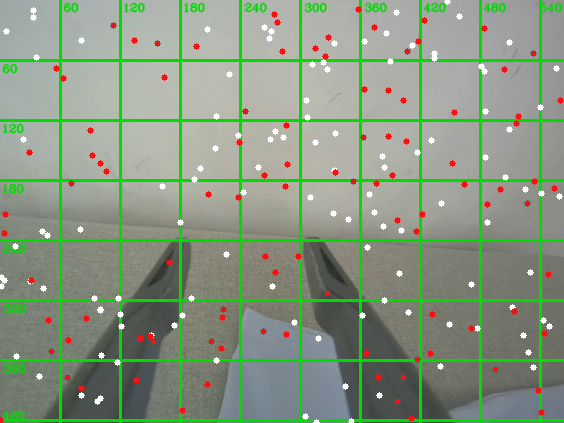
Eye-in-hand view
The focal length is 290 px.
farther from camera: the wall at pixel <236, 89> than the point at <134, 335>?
Yes

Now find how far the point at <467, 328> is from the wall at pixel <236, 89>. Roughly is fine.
34 centimetres

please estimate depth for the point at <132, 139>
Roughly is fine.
33 centimetres

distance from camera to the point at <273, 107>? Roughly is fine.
31 centimetres

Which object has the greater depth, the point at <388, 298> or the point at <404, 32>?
The point at <388, 298>

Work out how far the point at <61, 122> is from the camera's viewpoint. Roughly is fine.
30 centimetres

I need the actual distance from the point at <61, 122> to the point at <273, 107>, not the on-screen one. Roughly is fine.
24 centimetres

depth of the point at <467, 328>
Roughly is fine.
31 centimetres

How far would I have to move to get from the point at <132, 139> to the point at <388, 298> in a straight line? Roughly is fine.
34 centimetres

